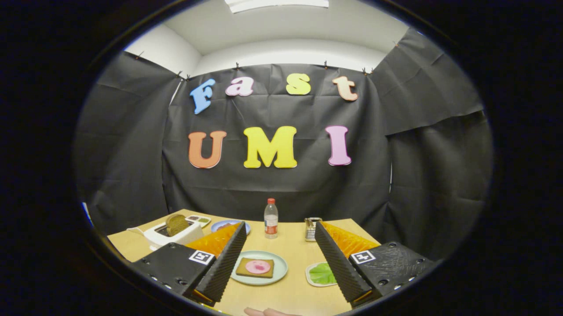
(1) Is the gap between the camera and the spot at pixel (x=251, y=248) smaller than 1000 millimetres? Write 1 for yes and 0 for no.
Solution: 1
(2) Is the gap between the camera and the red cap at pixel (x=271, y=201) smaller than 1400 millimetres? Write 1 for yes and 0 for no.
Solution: 1
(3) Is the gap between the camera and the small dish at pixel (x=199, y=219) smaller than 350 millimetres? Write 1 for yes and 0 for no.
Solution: 0
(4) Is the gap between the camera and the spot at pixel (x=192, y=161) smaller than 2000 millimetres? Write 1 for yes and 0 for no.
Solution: 1
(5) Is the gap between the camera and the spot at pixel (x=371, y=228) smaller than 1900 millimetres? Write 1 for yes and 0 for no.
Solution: 1
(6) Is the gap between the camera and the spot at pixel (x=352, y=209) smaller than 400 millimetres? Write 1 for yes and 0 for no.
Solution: 0
